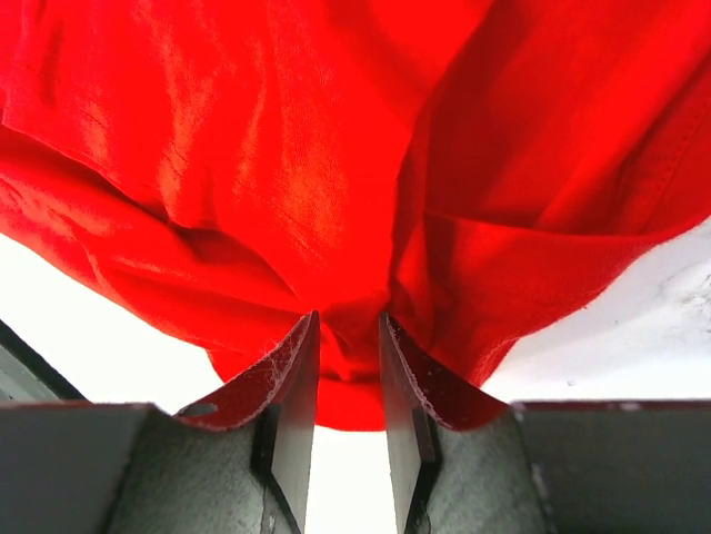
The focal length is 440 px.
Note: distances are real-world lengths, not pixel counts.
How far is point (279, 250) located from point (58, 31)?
107mm

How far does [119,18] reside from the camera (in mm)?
141

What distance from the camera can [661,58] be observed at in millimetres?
93

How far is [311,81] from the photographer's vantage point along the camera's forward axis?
117mm

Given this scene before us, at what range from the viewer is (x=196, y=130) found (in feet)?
0.47

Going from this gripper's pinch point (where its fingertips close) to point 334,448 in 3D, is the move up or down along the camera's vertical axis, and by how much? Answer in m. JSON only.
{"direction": "down", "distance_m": 0.072}

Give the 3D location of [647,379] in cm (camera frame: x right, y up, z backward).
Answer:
(9.2, -3.5, -13.5)

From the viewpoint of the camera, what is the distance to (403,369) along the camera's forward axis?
0.319 ft

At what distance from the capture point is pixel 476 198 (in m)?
0.12

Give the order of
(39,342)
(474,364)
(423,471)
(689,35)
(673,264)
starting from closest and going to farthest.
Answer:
(423,471), (689,35), (673,264), (474,364), (39,342)

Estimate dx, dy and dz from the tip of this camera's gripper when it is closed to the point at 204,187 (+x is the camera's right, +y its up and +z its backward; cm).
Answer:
(-5.1, 4.9, -0.4)

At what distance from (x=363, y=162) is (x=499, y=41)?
0.04 meters

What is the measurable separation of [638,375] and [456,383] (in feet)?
0.27

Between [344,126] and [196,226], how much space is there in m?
0.08

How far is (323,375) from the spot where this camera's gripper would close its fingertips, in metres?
0.03

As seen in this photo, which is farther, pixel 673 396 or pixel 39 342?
pixel 39 342

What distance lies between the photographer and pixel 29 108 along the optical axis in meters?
0.15

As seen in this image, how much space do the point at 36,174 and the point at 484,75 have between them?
17.4 cm

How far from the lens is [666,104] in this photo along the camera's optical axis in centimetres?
9.7

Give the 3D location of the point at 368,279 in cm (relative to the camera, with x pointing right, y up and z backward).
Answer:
(0.5, -0.4, -13.9)

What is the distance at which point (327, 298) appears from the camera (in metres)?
0.15

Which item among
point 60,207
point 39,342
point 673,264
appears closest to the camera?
point 673,264

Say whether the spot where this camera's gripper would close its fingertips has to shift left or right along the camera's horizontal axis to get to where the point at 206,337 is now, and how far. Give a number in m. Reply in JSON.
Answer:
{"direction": "left", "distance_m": 0.056}

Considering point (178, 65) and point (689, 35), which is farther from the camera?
point (178, 65)

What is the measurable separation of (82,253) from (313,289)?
107 millimetres

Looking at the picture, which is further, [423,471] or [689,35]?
[689,35]

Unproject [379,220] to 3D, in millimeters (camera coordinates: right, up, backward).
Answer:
(8, 14, -129)
